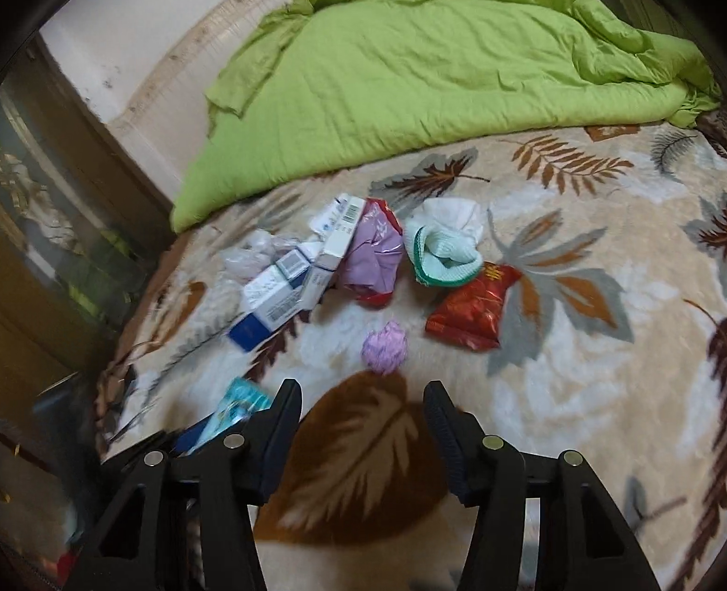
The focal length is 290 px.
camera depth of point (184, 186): 555 mm
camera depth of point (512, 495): 50 mm
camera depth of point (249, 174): 465 mm
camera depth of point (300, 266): 251 mm
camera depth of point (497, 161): 291 mm
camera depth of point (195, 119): 741 mm
